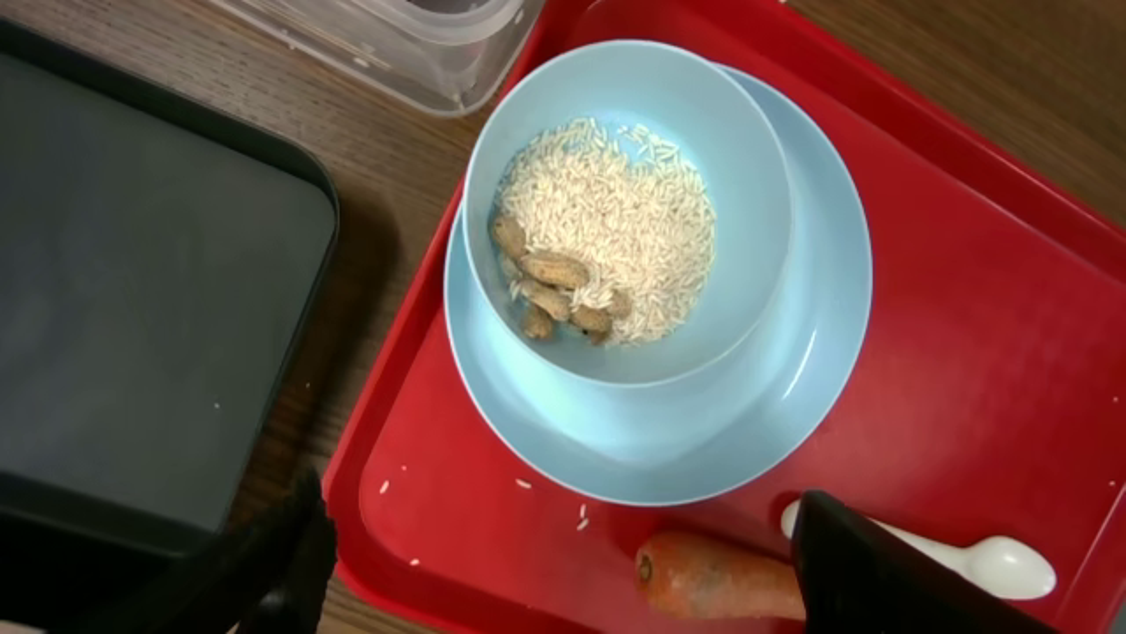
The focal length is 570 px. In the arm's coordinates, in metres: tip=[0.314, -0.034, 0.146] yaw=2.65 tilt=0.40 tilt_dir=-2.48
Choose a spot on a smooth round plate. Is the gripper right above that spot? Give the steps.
Smooth round plate: pixel (662, 446)
Going straight down, the gripper lands at: (499, 365)
Error right in the image ~ 0.074 m
Error up in the image ~ -0.040 m
Image right, in the arm's axes = (cos(yaw), sin(yaw)) = (cos(2.65), sin(2.65)) = (-0.882, 0.472)
Image up, in the arm's axes = (-sin(yaw), cos(yaw)) = (-0.472, -0.882)
Move = error right * image right + error up * image up = 0.074 * (-0.882, 0.472) + (-0.040) * (-0.472, -0.882) = (-0.046, 0.070) m
Target = tip + move = (0.314, -0.034) + (-0.046, 0.070) = (0.268, 0.036) m
Length of the move = sqrt((-0.046)**2 + 0.070**2) = 0.084 m
Lined up (within 0.02 m)? 0.084 >= 0.02, so no
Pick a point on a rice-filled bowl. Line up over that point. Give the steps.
Rice-filled bowl: pixel (627, 228)
Going straight down, the gripper lands at: (499, 365)
Error right in the image ~ 0.051 m
Error up in the image ~ 0.058 m
Image right, in the arm's axes = (cos(yaw), sin(yaw)) = (cos(2.65), sin(2.65)) = (-0.882, 0.472)
Image up, in the arm's axes = (-sin(yaw), cos(yaw)) = (-0.472, -0.882)
Move = error right * image right + error up * image up = 0.051 * (-0.882, 0.472) + 0.058 * (-0.472, -0.882) = (-0.072, -0.027) m
Target = tip + move = (0.314, -0.034) + (-0.072, -0.027) = (0.242, -0.061) m
Length of the move = sqrt((-0.072)**2 + (-0.027)**2) = 0.077 m
Lined up before moving (within 0.02 m)? 0.077 >= 0.02, so no
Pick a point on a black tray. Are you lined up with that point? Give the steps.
Black tray: pixel (169, 213)
Going straight down, the gripper lands at: (499, 365)
Error right in the image ~ -0.129 m
Error up in the image ~ 0.061 m
Image right, in the arm's axes = (cos(yaw), sin(yaw)) = (cos(2.65), sin(2.65)) = (-0.882, 0.472)
Image up, in the arm's axes = (-sin(yaw), cos(yaw)) = (-0.472, -0.882)
Move = error right * image right + error up * image up = -0.129 * (-0.882, 0.472) + 0.061 * (-0.472, -0.882) = (0.085, -0.115) m
Target = tip + move = (0.314, -0.034) + (0.085, -0.115) = (0.399, -0.149) m
Length of the move = sqrt(0.085**2 + (-0.115)**2) = 0.143 m
Lined up (within 0.02 m)? 0.143 >= 0.02, so no
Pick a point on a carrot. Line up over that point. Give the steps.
Carrot: pixel (706, 580)
Going straight down, the gripper lands at: (499, 365)
Error right in the image ~ 0.084 m
Error up in the image ~ -0.089 m
Image right, in the arm's axes = (cos(yaw), sin(yaw)) = (cos(2.65), sin(2.65)) = (-0.882, 0.472)
Image up, in the arm's axes = (-sin(yaw), cos(yaw)) = (-0.472, -0.882)
Move = error right * image right + error up * image up = 0.084 * (-0.882, 0.472) + (-0.089) * (-0.472, -0.882) = (-0.032, 0.118) m
Target = tip + move = (0.314, -0.034) + (-0.032, 0.118) = (0.282, 0.084) m
Length of the move = sqrt((-0.032)**2 + 0.118**2) = 0.122 m
Lined up before moving (within 0.02 m)? 0.122 >= 0.02, so no
